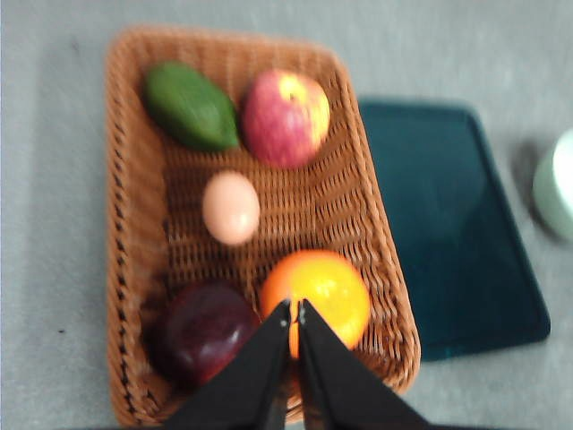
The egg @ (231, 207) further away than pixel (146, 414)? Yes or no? yes
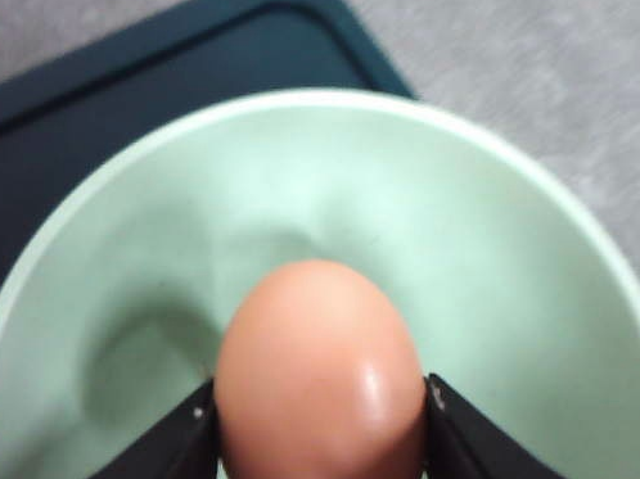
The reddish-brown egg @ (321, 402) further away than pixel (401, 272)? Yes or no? no
